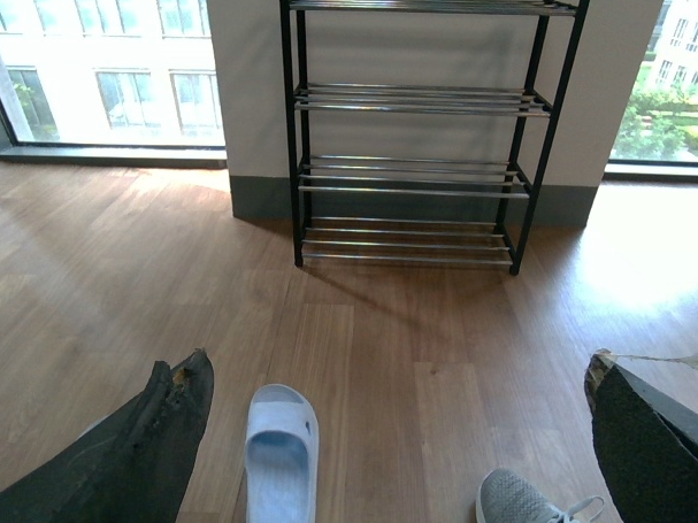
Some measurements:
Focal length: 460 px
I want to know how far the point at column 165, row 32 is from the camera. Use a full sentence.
The point at column 165, row 32 is at a depth of 1472 millimeters.
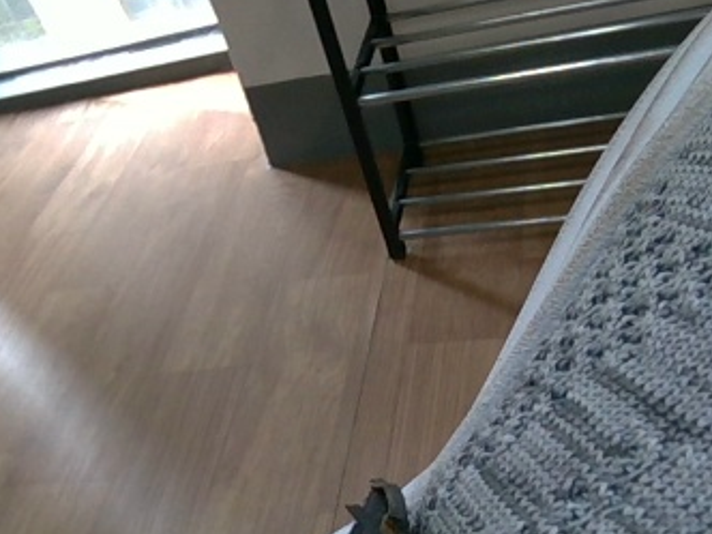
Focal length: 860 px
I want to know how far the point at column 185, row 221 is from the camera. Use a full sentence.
The point at column 185, row 221 is at a depth of 1093 millimeters.
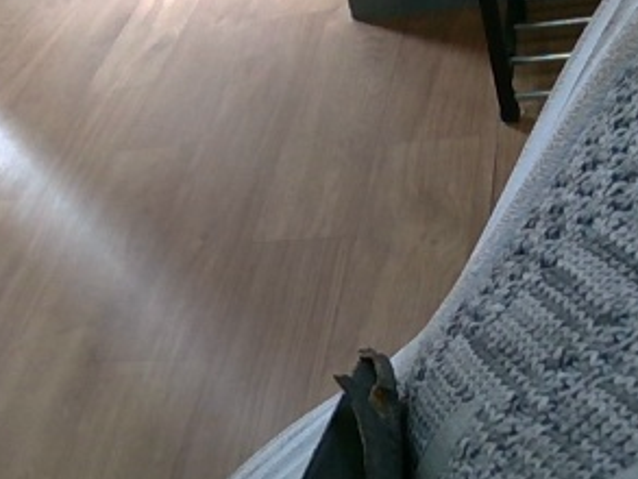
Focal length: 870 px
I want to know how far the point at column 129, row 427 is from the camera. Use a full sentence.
The point at column 129, row 427 is at a depth of 712 millimeters.
